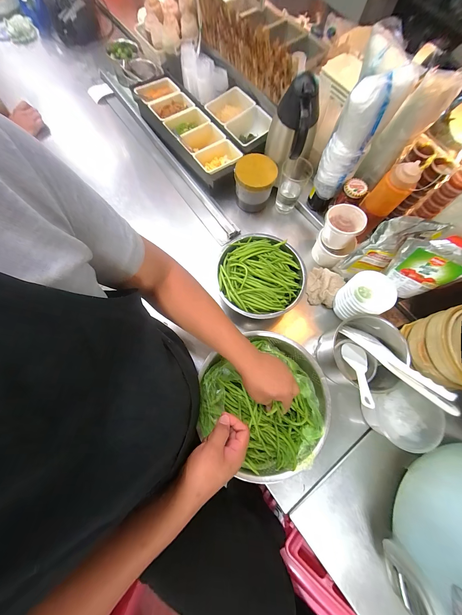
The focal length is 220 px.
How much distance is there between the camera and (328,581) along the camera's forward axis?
2.166 ft

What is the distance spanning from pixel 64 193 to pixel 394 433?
27.57 inches

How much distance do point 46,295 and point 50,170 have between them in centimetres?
11.3

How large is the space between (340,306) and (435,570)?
1.662ft

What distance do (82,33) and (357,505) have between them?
189.1 centimetres

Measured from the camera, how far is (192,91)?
0.725 metres

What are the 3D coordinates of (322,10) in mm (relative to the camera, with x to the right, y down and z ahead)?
(427, -1395, 1036)

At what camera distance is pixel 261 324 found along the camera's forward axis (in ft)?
2.155

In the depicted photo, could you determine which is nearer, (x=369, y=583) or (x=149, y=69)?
(x=369, y=583)

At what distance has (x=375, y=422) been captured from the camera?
21.24 inches

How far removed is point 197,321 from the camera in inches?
15.95

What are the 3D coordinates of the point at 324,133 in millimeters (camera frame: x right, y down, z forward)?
(302, -561, 711)

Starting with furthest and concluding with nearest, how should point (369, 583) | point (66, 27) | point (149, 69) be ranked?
point (66, 27) > point (149, 69) > point (369, 583)

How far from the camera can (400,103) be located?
0.455m

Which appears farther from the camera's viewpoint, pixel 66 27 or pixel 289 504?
pixel 66 27

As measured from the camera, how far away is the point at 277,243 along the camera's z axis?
23.68 inches

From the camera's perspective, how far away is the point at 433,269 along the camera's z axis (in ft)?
1.564

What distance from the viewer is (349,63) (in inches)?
24.91

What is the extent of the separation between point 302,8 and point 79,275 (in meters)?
1.945

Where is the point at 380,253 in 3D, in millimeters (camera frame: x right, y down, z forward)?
(373, -133, 550)

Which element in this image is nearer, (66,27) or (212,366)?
(212,366)

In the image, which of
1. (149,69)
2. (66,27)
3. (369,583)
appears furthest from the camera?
(66,27)

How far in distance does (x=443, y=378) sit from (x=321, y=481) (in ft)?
1.154
